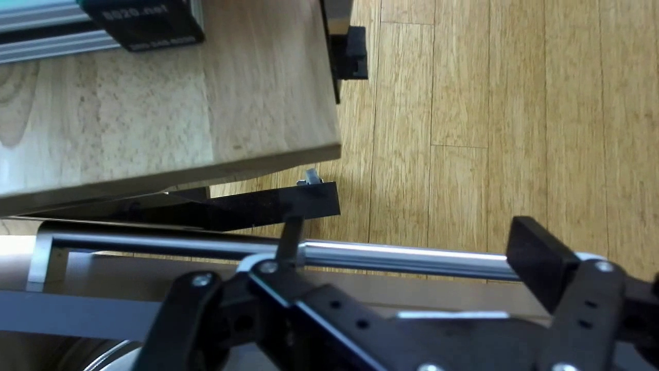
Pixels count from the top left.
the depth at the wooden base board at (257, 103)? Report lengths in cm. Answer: The depth is 18.1 centimetres.
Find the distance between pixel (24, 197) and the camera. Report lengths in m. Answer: It's roughly 0.180 metres from the lens.
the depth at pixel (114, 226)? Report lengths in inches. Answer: Its depth is about 8.7 inches.
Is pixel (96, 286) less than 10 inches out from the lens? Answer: Yep
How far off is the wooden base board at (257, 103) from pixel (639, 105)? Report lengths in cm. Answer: Straight line: 106.9 centimetres.
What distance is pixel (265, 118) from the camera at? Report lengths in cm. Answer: 18.0 centimetres or so.
